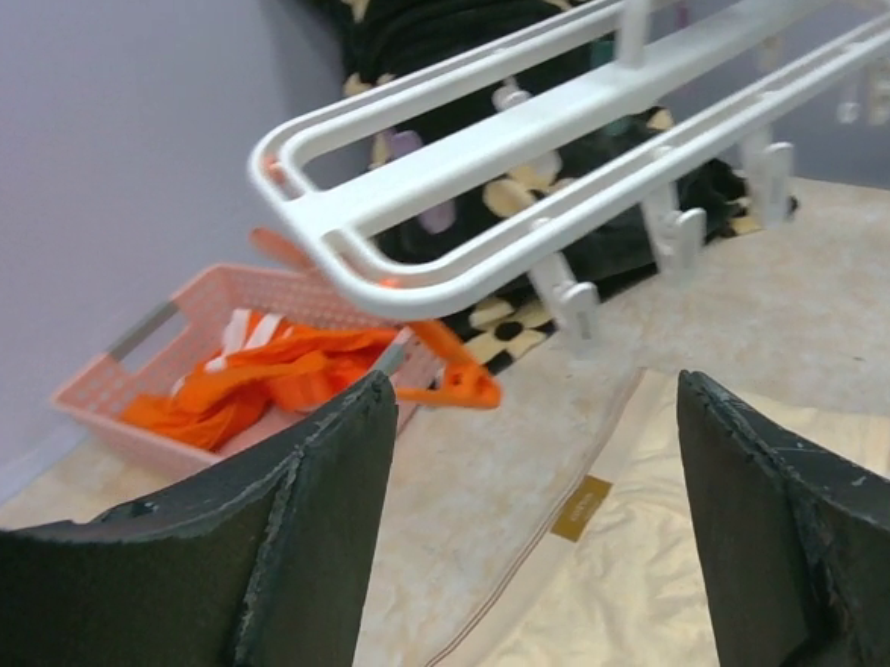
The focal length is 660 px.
side-to-side offset of the small brown label at (589, 493) from fingertips
Report lengths in centimetres. Reply in plain English. -> From here, 4.0 cm to the right.
Can you see if the white clip at (767, 158) is left of the fingertips? True or false? -> false
What's the depth of the white clip at (767, 158) in this frame? Report lengths in centimetres. Reply in plain English. -> It's roughly 31.4 cm from the lens.
How far should I advance the hand so its fingertips are level with the small brown label at (589, 493)? Report lengths in centimetres. Reply in plain English. -> Close to 12.9 cm.
